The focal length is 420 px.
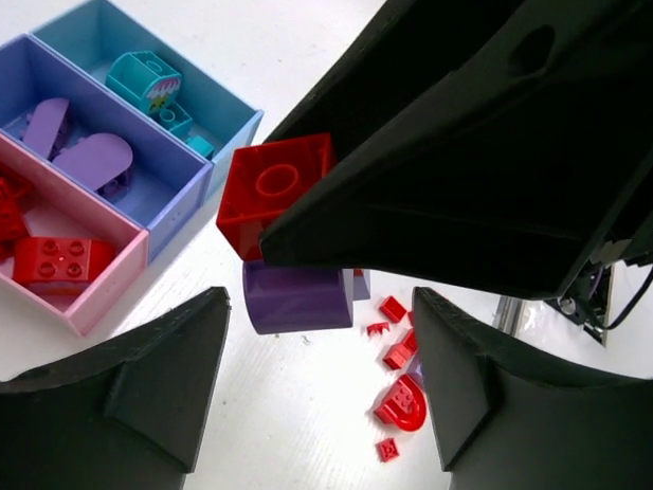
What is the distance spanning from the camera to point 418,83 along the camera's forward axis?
0.389 ft

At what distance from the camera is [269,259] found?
4.48 inches

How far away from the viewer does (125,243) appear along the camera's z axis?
0.318 m

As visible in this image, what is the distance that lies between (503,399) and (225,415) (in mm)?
302

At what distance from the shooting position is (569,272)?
0.326 ft

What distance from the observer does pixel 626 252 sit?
0.102 m

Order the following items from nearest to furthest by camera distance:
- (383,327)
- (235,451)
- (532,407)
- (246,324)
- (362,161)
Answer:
(532,407) < (362,161) < (235,451) < (246,324) < (383,327)

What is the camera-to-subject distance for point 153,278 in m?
0.348

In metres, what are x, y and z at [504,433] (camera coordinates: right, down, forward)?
(0.031, 0.033, 0.070)

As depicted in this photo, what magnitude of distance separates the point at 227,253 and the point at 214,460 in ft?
0.562

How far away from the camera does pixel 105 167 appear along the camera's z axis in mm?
331

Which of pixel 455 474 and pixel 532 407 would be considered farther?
pixel 455 474

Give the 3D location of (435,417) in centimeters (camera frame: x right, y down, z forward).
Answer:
(3.2, 5.0, 11.8)

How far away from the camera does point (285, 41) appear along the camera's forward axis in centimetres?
51.4

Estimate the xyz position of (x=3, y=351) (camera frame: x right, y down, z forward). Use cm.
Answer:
(-22.7, 7.5, 29.1)

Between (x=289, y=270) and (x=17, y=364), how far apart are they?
27.6 cm

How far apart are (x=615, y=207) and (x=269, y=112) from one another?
16.60 inches

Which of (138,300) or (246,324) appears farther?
(246,324)

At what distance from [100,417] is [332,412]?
31.7 centimetres

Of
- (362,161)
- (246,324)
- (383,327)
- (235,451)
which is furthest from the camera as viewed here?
(383,327)

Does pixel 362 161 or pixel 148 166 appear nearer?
pixel 362 161

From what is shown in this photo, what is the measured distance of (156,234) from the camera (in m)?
0.306

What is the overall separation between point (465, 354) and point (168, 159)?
12.47 inches
